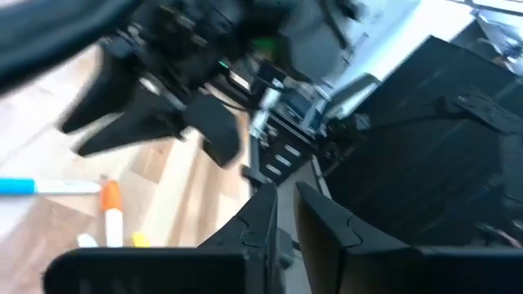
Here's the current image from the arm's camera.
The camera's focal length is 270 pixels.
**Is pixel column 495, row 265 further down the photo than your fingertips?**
yes

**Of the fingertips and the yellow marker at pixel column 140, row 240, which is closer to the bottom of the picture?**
the yellow marker at pixel column 140, row 240

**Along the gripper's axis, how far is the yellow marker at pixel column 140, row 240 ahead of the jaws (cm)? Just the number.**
11.5

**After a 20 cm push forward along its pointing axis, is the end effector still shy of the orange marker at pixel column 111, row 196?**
no

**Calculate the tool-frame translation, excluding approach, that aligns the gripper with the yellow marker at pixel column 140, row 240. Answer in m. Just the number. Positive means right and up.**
-0.130, -0.116

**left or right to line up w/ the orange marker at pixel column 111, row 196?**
left

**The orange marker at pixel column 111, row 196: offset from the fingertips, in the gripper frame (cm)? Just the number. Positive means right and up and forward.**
-16.5, -8.1, 13.8

